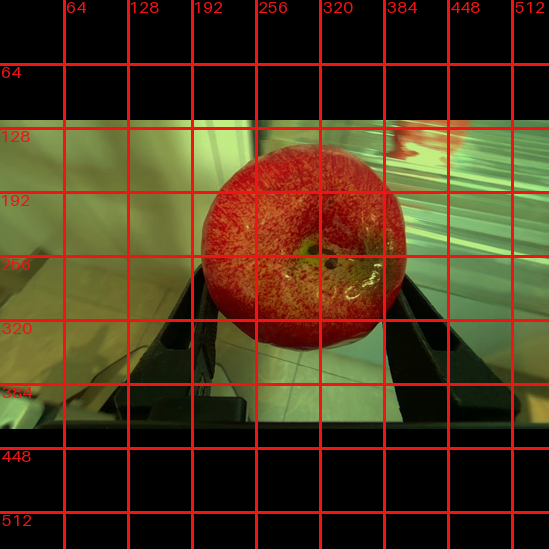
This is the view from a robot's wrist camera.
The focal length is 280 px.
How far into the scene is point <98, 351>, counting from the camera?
103.5 cm
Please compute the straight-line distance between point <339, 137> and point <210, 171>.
25.1 cm
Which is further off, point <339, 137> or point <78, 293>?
point <78, 293>
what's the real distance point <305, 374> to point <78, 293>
98.2 cm
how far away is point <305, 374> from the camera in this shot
99.1 cm
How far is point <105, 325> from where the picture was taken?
107.7 cm
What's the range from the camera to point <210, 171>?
54.1 cm
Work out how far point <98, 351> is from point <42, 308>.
33.4 cm
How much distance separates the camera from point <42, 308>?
112.0 cm
